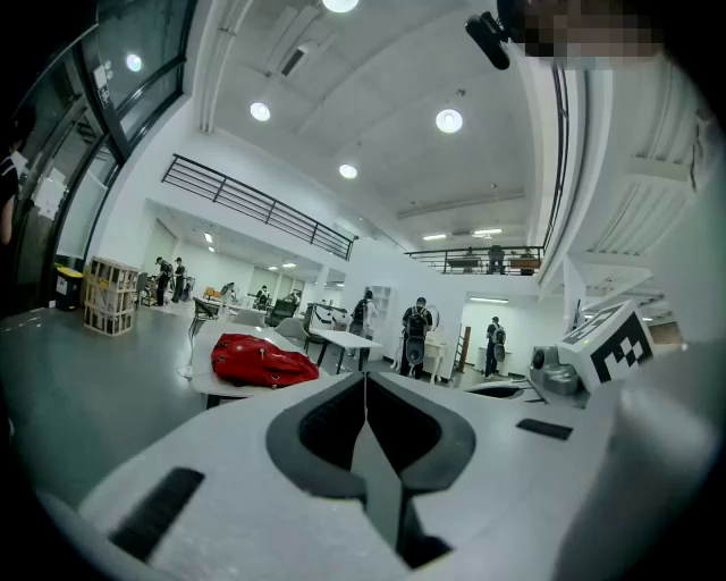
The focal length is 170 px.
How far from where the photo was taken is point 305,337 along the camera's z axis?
7.388 feet

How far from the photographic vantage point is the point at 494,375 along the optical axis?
12.666ft

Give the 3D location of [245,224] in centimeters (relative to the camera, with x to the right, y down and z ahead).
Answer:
(-298.1, -167.2, 371.3)

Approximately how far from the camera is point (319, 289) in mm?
5313

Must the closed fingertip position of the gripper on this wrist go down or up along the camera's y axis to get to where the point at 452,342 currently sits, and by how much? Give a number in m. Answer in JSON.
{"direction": "down", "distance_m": 1.025}

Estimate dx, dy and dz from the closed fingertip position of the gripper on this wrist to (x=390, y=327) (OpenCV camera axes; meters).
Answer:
(0.685, 0.886, 4.059)

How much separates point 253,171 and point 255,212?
4.054 feet

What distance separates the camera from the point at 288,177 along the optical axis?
448.7 centimetres

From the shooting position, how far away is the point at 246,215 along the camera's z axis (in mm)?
3707

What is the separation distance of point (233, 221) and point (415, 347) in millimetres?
4857

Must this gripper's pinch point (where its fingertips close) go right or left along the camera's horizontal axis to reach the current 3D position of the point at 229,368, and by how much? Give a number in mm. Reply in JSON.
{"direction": "left", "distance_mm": 480}

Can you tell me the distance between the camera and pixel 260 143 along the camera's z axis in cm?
347.3

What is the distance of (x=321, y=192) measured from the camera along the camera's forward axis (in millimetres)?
5372

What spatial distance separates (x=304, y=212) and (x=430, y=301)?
4499 millimetres

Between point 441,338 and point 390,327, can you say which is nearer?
point 441,338

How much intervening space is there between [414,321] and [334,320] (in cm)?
278.4

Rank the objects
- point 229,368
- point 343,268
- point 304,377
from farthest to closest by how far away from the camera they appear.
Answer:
point 343,268
point 304,377
point 229,368

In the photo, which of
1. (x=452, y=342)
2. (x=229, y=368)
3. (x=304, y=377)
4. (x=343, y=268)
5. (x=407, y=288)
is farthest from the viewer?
(x=343, y=268)

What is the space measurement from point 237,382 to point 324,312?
13.491ft

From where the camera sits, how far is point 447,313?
3427mm

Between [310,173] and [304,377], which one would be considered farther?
[310,173]

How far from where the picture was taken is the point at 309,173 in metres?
4.591

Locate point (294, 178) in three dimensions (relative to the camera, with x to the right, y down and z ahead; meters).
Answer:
(-2.145, -3.484, 4.618)

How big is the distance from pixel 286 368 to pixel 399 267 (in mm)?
4114

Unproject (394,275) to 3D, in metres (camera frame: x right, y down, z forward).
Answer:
(0.833, -0.387, 4.500)

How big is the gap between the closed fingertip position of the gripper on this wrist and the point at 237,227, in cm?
494.1

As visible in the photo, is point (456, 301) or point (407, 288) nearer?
point (456, 301)
